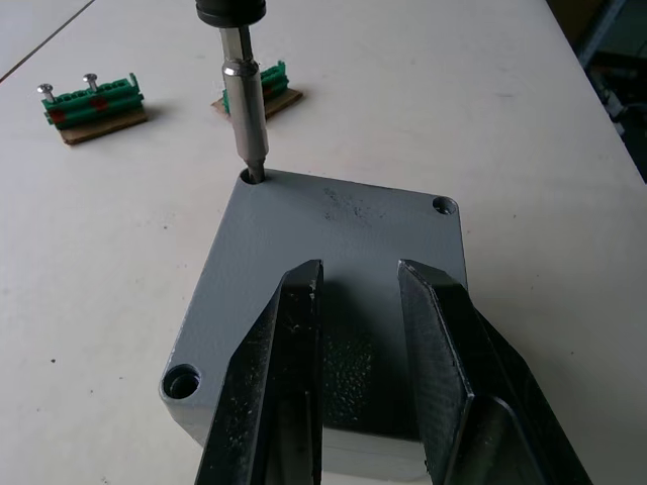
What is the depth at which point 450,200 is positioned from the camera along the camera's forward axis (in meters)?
0.128

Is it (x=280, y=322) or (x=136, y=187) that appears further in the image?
(x=136, y=187)

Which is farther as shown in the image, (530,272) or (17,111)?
(17,111)

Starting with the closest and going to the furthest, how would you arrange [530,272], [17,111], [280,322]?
[280,322], [530,272], [17,111]

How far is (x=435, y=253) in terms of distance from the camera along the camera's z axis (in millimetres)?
111

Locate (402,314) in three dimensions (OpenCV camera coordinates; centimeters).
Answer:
(1.9, 1.8, 9.8)

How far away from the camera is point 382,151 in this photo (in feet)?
0.746

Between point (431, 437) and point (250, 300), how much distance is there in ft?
0.171

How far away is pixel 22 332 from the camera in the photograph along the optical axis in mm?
145

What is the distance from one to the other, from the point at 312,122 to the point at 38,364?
17.7cm

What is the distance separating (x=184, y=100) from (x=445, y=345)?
225mm

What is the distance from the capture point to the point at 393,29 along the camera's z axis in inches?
12.49

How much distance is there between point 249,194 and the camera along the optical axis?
0.122 meters

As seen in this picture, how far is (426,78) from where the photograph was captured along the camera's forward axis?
280 millimetres

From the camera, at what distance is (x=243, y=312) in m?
0.098

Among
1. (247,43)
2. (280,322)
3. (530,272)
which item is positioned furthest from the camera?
(530,272)

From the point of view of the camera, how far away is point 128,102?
8.54 inches

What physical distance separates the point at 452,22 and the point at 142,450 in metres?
0.370

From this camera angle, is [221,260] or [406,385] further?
[221,260]

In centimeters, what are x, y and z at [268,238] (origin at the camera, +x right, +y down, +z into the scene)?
(-1.6, -0.1, 11.3)

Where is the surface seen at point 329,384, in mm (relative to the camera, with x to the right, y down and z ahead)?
(1, 31, 85)

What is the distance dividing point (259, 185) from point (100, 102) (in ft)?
0.463
